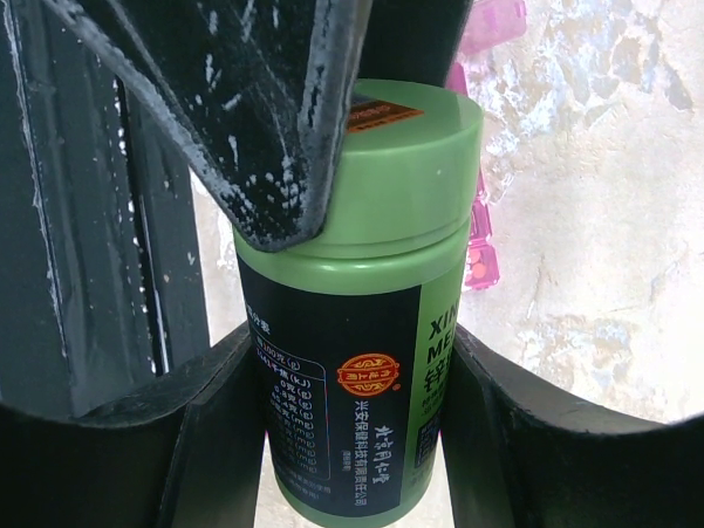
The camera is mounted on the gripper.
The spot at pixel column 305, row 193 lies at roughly 6 centimeters from the camera.
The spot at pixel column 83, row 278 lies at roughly 32 centimeters from the camera.
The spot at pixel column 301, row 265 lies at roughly 8 centimeters from the camera.
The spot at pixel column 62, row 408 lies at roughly 33 centimeters from the camera.
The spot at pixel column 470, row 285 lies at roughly 29 centimeters from the camera.
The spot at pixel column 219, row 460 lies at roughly 9 centimeters from the camera.
